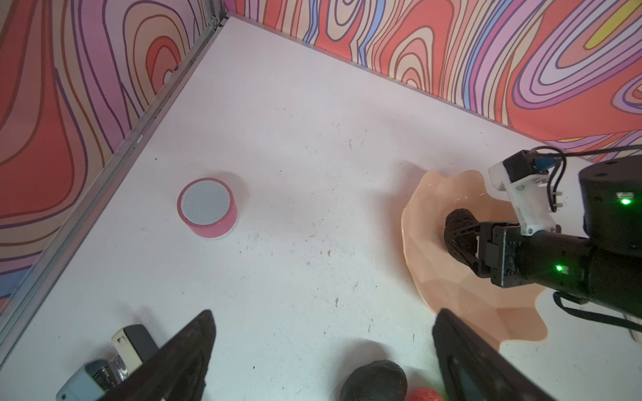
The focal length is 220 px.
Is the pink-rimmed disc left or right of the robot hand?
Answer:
left
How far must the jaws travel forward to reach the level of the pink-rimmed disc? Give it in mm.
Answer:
approximately 176 mm
